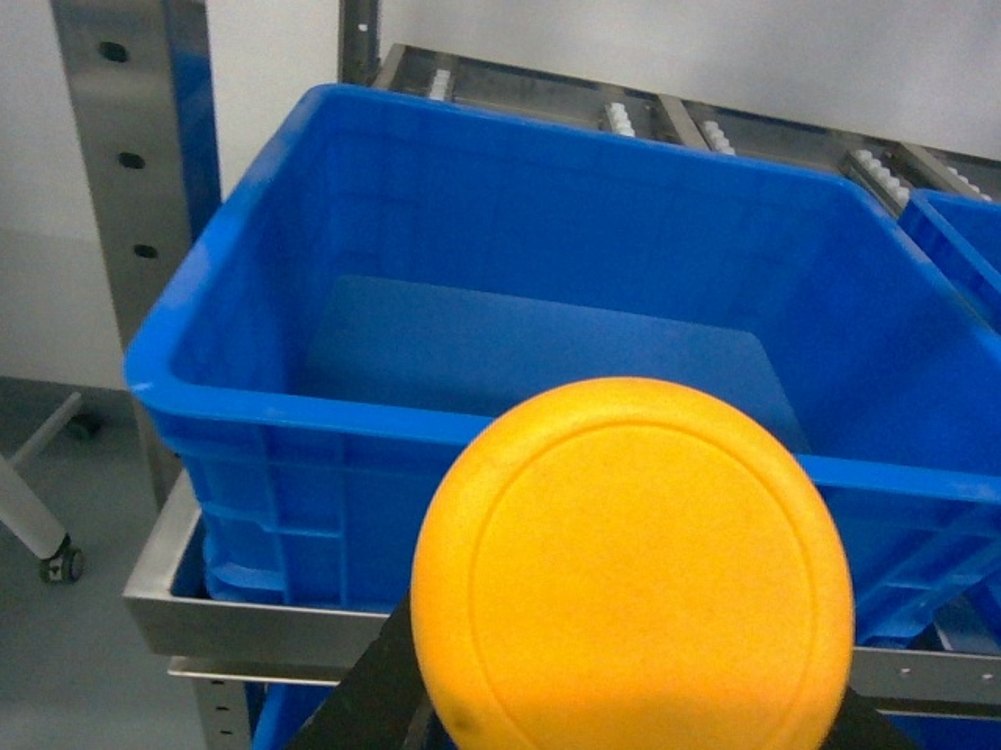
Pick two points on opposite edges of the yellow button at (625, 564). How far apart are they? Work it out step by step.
Real size ~ 4.5 cm
Edges: (415, 564), (845, 564)
Size in the image = 845 - 415 = 430 px
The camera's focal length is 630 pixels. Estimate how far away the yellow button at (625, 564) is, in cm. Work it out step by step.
Depth = focal length * real size / size in the image = 630 * 4.5 / 430 = 6.6 cm
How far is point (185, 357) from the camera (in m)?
0.244
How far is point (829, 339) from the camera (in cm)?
50.6
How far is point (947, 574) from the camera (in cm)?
33.0
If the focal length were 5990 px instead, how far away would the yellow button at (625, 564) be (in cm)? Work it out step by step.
Depth = focal length * real size / size in the image = 5990 * 4.5 / 430 = 62.7 cm
